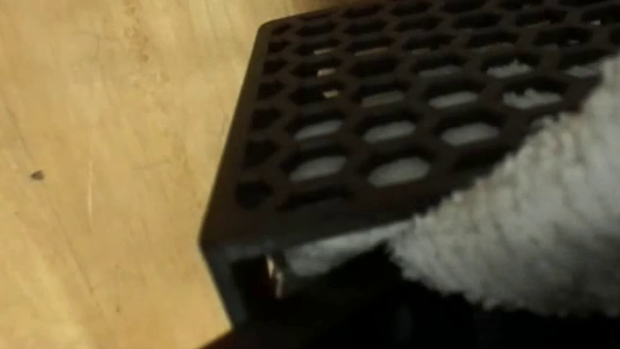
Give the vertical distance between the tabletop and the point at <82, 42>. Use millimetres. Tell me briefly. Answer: It's 0 mm up.
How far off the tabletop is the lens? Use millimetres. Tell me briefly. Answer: The camera is at 276 mm.
